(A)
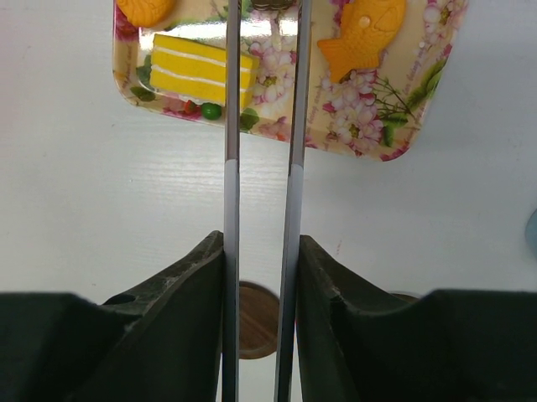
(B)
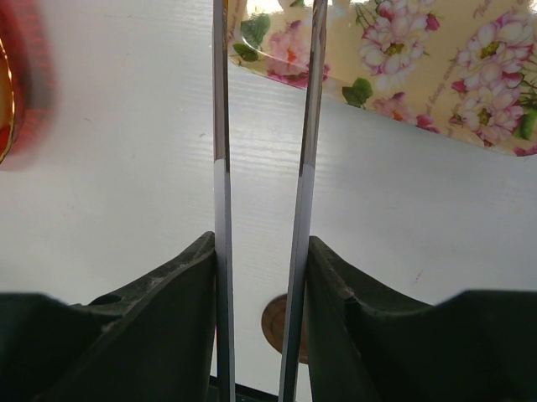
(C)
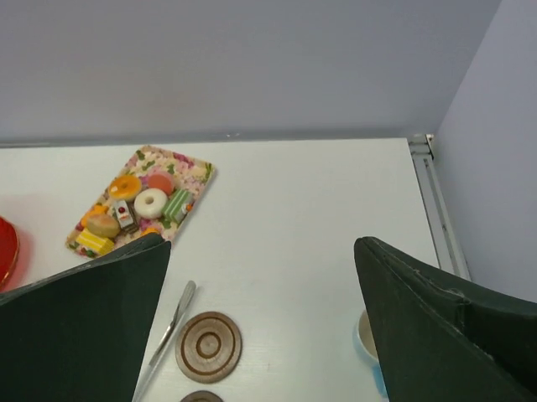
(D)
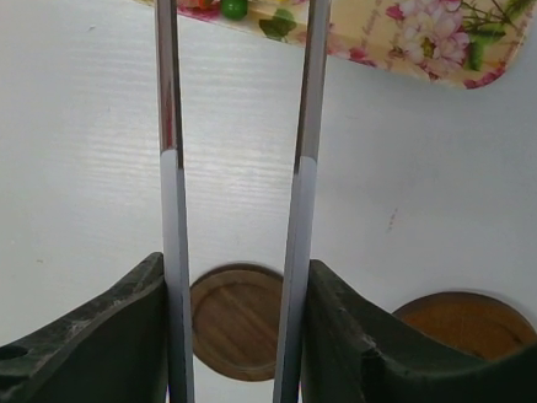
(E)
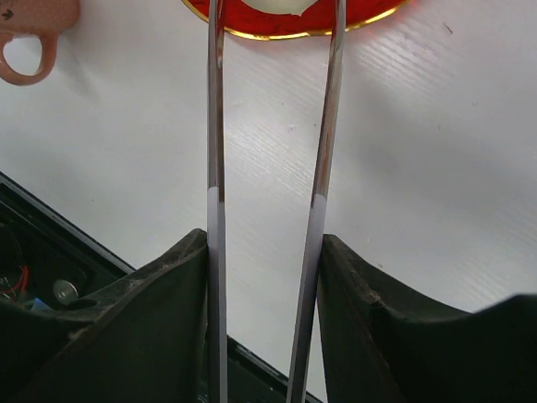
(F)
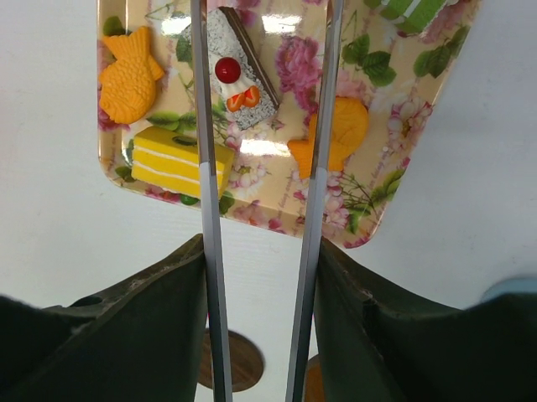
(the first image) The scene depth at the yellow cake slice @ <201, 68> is 20.5 cm.
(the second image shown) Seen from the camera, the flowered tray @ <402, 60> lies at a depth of 19.8 cm.
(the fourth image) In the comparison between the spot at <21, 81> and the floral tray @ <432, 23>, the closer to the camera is the floral tray @ <432, 23>.
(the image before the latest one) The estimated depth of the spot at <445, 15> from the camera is 21.9 cm.
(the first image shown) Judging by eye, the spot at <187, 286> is 8.3 cm from the camera.
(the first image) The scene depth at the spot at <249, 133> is 23.0 cm.
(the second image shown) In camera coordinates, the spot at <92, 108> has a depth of 27.5 cm.
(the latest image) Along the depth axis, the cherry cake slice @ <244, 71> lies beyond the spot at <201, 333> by 6.0 cm.
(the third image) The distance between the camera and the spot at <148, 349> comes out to 54.8 cm.
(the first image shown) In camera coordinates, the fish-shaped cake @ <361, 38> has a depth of 19.8 cm.
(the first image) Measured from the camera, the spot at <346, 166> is 24.7 cm away.
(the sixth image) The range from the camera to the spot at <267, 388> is 35.7 cm.
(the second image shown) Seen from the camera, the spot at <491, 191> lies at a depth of 22.0 cm.
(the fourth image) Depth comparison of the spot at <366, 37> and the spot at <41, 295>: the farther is the spot at <41, 295>.
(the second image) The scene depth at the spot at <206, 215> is 29.3 cm.
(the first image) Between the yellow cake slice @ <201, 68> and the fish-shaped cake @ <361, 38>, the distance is 9.9 cm.
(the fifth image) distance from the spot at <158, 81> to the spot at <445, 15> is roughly 20.7 cm
